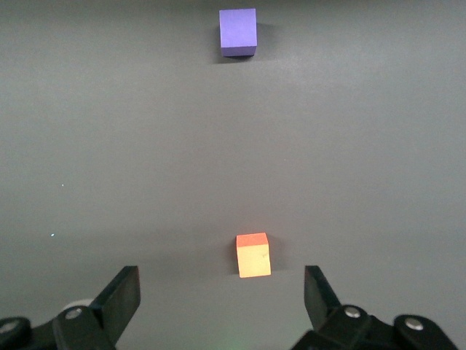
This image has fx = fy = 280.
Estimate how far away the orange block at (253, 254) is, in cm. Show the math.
Actual size ≈ 8.0 cm
Endpoints: (251, 234), (255, 275)
Size in the image = √((255 − 251)² + (275 − 234)²) = 41 px
Depth = focal length × actual size ÷ size in the image = 280 × 8.0 ÷ 41 = 54.6 cm
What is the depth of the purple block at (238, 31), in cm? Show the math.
Actual size ≈ 6.1 cm
Endpoints: (220, 33), (255, 31)
Size in the image = √((255 − 220)² + (33 − 31)²) = 35 px
Depth = focal length × actual size ÷ size in the image = 280 × 6.1 ÷ 35 = 48.8 cm
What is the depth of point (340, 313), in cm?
10.6
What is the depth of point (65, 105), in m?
0.55
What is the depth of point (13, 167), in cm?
56.9
